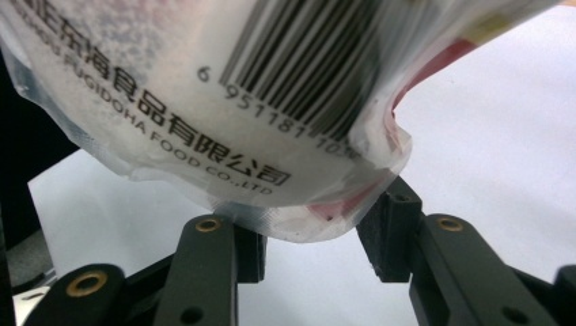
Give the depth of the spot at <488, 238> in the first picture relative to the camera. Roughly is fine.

7 in

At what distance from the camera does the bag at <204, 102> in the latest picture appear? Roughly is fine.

2 in

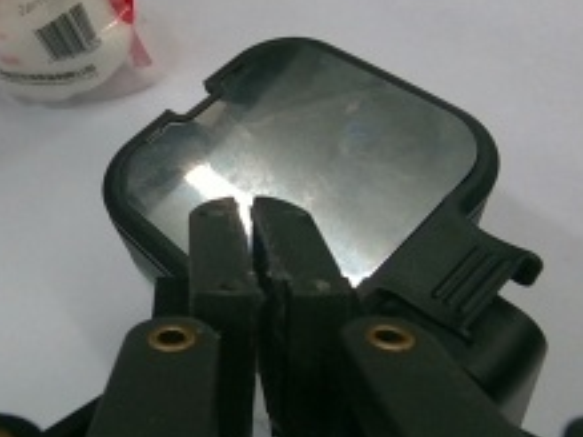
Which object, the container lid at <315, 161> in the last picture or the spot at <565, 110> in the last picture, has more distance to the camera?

The spot at <565, 110> in the last picture

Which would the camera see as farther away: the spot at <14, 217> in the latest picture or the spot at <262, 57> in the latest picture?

The spot at <14, 217> in the latest picture

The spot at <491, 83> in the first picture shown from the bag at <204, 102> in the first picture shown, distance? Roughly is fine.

11 in

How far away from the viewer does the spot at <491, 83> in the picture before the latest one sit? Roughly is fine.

10 in

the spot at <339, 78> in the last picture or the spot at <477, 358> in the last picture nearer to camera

The spot at <477, 358> in the last picture

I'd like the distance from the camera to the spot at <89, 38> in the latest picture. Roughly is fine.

10 in

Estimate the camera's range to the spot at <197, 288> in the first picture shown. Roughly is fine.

2 in

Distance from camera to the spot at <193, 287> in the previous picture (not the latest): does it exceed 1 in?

Yes

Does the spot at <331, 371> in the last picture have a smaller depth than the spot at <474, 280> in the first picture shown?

No

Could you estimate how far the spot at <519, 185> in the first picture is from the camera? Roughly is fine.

7 in

